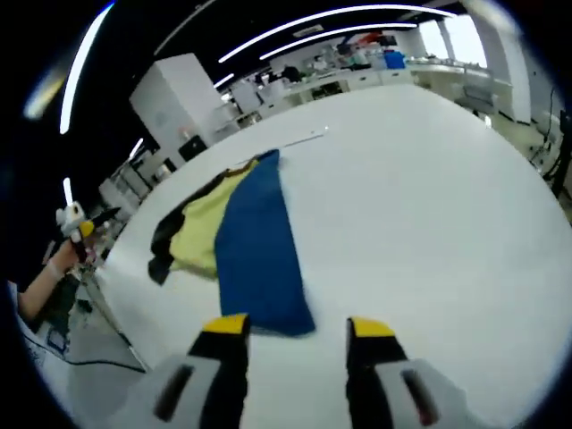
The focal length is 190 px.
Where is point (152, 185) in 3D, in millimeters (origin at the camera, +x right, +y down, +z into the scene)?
(-4671, -1475, 4697)

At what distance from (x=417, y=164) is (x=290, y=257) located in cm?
22.9

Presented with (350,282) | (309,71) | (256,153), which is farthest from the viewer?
(309,71)

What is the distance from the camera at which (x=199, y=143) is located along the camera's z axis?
231.7 centimetres

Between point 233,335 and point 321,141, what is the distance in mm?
424

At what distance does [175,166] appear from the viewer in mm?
2755

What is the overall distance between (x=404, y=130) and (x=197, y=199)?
52.5 centimetres

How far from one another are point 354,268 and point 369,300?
3.7cm

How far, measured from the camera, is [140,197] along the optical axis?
438.9 cm

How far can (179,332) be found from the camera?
202 mm

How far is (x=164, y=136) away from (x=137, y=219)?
2.296m

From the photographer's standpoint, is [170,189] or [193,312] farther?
[170,189]

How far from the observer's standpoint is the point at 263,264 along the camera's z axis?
20.2cm

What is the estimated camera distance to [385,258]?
0.540 feet

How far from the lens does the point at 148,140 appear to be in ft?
7.567

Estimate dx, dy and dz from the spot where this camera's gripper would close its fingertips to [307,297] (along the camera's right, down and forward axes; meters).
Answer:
(0.000, 0.009, 0.046)

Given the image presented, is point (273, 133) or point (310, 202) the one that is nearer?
point (310, 202)

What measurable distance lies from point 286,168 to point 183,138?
9.297 ft

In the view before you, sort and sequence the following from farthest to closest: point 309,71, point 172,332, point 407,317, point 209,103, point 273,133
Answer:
point 309,71
point 209,103
point 273,133
point 172,332
point 407,317

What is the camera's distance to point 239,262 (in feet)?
0.704

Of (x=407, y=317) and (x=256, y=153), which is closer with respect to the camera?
(x=407, y=317)

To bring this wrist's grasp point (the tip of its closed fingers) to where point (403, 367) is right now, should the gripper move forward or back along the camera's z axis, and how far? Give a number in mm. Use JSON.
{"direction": "back", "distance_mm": 77}

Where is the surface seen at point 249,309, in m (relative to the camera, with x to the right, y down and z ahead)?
(-0.045, 0.078, 0.169)

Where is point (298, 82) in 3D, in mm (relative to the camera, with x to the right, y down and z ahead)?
(91, -3924, 3845)

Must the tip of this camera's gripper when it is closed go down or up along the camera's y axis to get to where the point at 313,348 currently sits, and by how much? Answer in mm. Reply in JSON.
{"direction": "down", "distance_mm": 45}

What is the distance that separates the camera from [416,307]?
122mm

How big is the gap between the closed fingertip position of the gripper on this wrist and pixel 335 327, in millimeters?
39
